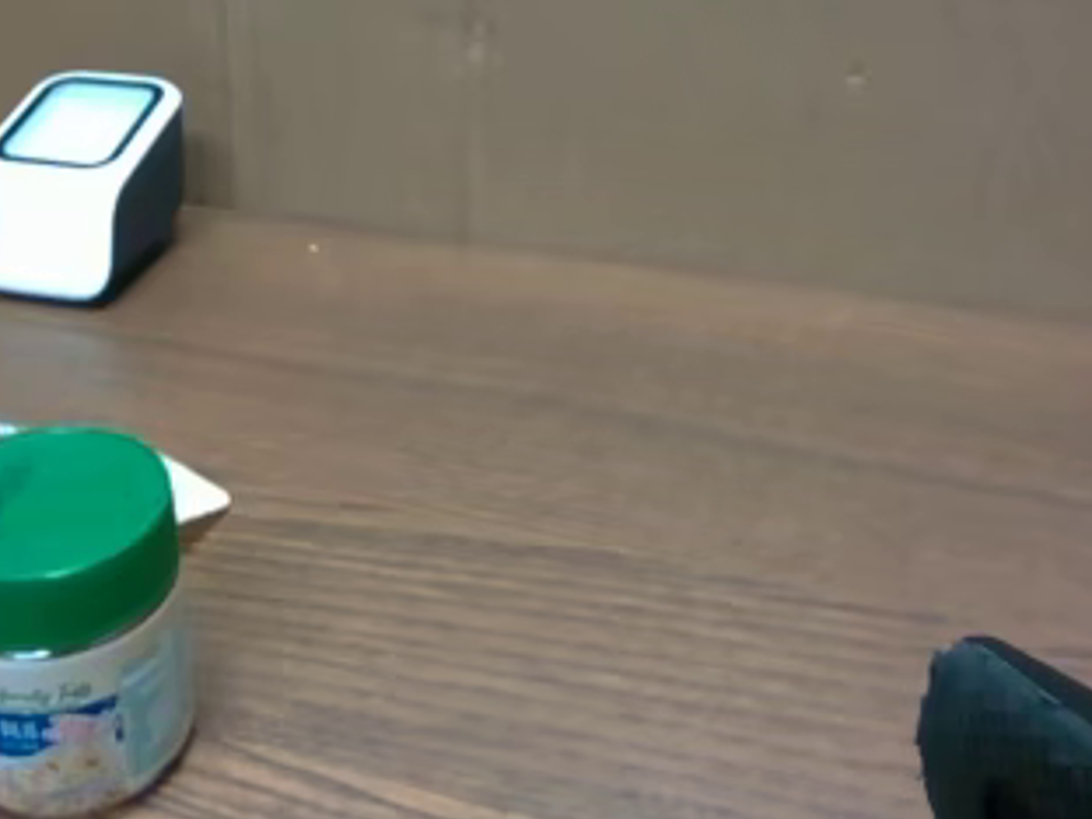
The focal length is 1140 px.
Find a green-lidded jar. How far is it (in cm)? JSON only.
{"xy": [40, 512], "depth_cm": 28.7}
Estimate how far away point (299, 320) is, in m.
0.570
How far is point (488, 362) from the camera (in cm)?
52.9
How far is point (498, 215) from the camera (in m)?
0.651
